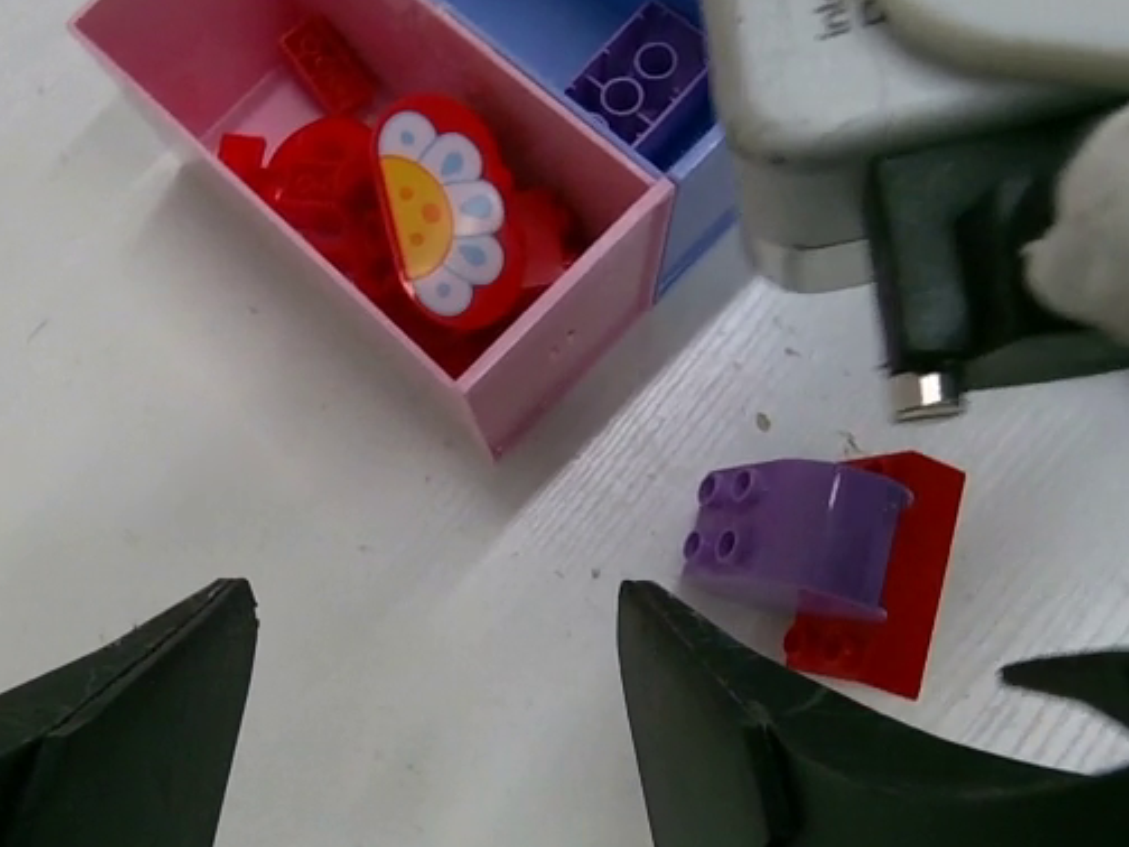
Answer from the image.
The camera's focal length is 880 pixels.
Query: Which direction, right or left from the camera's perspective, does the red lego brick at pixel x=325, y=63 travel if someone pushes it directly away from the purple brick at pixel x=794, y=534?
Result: left
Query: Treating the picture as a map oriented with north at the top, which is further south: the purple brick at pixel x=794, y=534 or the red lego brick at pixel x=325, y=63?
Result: the purple brick
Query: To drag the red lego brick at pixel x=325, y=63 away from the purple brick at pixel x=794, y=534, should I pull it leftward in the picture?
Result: yes
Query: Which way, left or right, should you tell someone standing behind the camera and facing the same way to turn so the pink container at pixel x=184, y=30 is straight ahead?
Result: left
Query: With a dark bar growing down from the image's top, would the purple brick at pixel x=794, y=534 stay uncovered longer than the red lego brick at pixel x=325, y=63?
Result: yes
